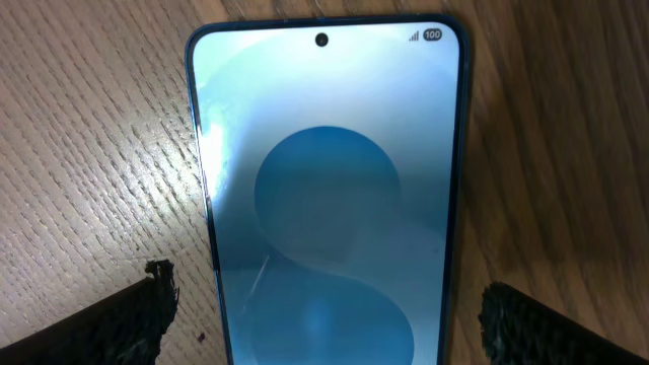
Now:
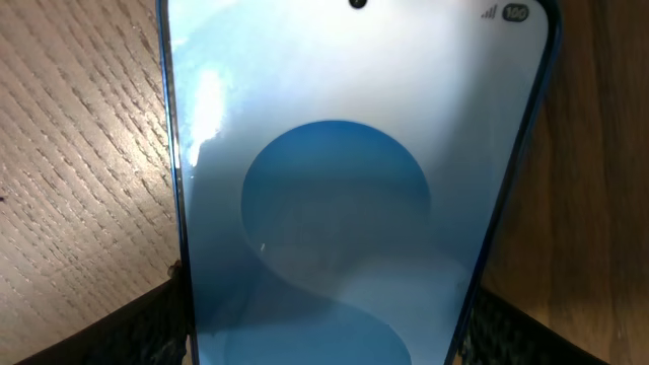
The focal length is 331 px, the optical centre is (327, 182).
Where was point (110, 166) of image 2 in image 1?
[72, 225]
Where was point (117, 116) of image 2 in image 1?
[79, 190]
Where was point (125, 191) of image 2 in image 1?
[83, 243]
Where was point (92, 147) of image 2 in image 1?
[60, 211]
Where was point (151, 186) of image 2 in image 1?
[102, 239]
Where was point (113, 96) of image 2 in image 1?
[76, 177]
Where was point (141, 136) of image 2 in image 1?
[95, 204]
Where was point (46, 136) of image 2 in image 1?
[28, 204]
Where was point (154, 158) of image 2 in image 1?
[105, 220]
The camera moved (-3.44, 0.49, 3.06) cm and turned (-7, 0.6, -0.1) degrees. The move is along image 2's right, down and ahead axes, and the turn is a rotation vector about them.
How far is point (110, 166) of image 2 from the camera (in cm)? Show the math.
Same point in image 1: (72, 225)
Lens distortion: small
Without the rotation = (72, 225) rotated by (7, -0.6, 0.1) degrees = (69, 184)
Disparity in x = 69 - 110 = -41 px
Pixels from centre = 69 - 327 = -258 px
Depth = (focal length * move right - pixels from centre * move ahead) / disparity = (331 * (-3.44) - (-258) * 3.06) / (-41) = (-1138.64 - (-789.48)) / (-41) = -349.16 / (-41) = 8.5 cm
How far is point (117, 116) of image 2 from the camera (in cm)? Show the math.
Same point in image 1: (79, 190)
Lens distortion: small
Without the rotation = (79, 190) rotated by (7, -0.6, 0.1) degrees = (72, 149)
Disparity in x = 72 - 117 = -45 px
Pixels from centre = 72 - 327 = -255 px
Depth = (focal length * move right - pixels from centre * move ahead) / disparity = (331 * (-3.44) - (-255) * 3.06) / (-45) = (-1138.64 - (-780.3)) / (-45) = -358.34 / (-45) = 8.0 cm
